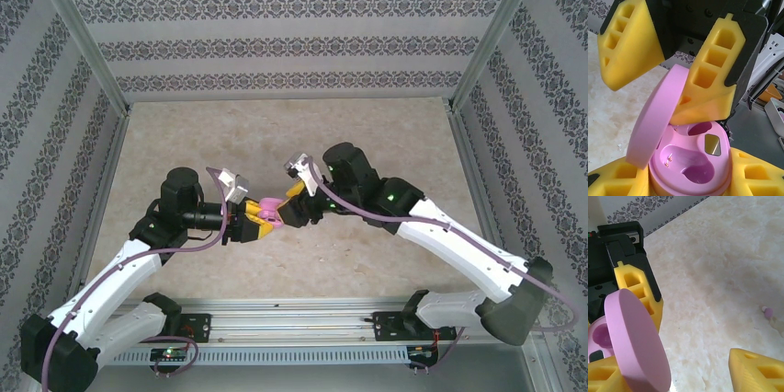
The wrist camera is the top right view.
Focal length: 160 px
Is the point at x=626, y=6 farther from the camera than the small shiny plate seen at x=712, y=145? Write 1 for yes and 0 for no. 1
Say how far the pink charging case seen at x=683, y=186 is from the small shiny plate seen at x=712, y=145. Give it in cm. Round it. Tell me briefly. Straight line: 3 centimetres.
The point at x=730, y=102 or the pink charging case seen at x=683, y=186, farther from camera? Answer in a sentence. My answer is the point at x=730, y=102.
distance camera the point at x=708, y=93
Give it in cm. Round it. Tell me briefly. Depth: 8 centimetres.
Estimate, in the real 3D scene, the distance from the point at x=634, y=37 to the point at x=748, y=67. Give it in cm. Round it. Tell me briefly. Looks like 8 centimetres.
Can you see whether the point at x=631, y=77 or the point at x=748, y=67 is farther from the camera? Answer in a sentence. That's the point at x=631, y=77.
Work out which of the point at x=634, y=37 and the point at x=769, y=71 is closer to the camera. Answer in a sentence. The point at x=634, y=37 is closer to the camera.
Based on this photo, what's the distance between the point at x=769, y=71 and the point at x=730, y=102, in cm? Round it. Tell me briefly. 75 centimetres
